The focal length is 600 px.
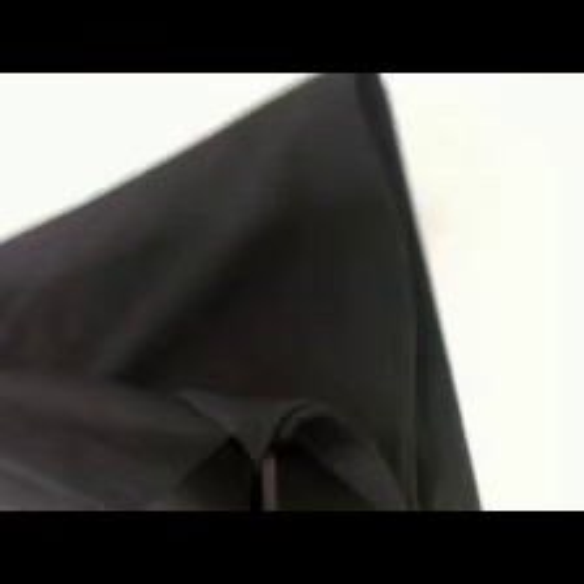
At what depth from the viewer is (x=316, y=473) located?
15.1 cm

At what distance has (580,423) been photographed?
176 mm

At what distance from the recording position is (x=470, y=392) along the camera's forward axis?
19.7cm

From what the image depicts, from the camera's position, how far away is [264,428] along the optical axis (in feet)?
0.61

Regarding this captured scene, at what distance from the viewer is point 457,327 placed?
0.19 meters

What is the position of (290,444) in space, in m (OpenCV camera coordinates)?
(0.011, 0.035, 0.174)

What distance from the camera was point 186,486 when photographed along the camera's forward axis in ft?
0.47

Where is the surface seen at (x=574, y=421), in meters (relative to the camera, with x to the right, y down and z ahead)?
(0.094, 0.028, 0.177)

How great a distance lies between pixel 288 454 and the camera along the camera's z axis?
0.542ft

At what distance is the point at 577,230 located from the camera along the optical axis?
0.16m

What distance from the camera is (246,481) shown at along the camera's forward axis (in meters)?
0.16
